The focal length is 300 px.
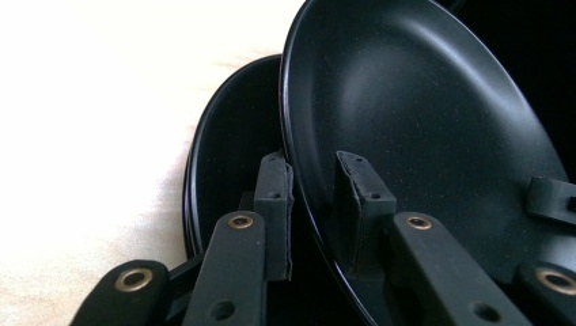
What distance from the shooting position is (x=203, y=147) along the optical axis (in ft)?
0.411

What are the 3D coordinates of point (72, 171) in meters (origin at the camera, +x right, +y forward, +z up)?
(-0.092, 0.125, -0.004)

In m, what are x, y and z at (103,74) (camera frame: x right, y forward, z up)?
(-0.097, 0.155, 0.047)

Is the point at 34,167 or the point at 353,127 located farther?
the point at 353,127

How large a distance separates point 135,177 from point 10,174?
0.142ft

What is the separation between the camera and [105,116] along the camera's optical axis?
0.471 feet

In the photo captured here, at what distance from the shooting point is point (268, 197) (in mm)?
77

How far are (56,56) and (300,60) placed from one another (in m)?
0.123

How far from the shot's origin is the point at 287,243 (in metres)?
0.078

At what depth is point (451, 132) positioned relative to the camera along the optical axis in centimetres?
18.8

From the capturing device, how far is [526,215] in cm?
18.0

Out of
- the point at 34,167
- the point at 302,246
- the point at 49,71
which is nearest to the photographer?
the point at 302,246

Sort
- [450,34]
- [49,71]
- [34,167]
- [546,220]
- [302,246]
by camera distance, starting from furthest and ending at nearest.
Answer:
[450,34] → [546,220] → [49,71] → [34,167] → [302,246]

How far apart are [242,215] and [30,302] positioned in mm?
87

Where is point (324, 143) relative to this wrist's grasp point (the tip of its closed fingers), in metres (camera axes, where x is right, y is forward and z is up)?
(0.006, 0.014, 0.016)

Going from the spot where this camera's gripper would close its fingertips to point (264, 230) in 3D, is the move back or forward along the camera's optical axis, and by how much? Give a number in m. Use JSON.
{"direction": "back", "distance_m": 0.046}

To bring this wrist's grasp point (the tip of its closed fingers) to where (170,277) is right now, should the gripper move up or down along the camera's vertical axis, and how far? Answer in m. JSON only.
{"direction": "down", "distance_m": 0.017}

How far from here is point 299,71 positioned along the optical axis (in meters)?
0.130

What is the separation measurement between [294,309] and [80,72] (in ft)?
0.499

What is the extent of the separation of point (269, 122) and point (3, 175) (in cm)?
10.8

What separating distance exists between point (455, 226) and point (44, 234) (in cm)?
19.2

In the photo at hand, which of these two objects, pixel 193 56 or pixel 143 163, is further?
pixel 193 56

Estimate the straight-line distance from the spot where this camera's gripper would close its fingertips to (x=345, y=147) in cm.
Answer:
3.7

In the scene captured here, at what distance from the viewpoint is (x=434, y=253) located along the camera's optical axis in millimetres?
60

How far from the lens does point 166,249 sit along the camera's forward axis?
0.128 meters

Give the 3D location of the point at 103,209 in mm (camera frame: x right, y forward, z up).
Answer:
(-78, 123, -20)

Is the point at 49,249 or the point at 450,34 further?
the point at 450,34
